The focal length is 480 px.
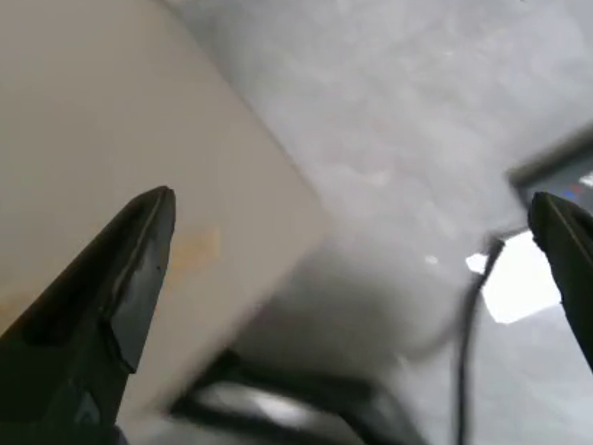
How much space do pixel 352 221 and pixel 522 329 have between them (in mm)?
320

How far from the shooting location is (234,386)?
0.59m

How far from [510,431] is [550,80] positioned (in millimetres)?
562

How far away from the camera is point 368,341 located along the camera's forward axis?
2.611 ft

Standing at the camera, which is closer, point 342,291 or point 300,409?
point 300,409

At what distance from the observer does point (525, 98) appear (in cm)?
69.6

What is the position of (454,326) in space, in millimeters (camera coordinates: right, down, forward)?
(257, 168, 764)

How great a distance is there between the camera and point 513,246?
28.58 inches

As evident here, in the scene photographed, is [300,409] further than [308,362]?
No

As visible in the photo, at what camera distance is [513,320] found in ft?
2.44

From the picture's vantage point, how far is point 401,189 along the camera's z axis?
0.75 metres

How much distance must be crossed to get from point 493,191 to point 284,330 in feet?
1.35

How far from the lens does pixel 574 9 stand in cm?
67.5

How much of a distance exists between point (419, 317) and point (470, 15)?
47.9cm

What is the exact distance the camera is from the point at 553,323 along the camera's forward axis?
0.73 metres

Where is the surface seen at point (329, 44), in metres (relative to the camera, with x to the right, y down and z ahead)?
(0.053, -0.281, 0.745)

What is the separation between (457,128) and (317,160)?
22.3cm

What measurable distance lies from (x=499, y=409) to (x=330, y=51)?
641 millimetres

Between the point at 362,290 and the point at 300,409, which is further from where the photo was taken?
the point at 362,290

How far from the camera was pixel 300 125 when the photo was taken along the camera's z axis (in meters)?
0.77

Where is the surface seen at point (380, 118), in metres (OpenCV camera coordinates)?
(0.133, -0.164, 0.743)
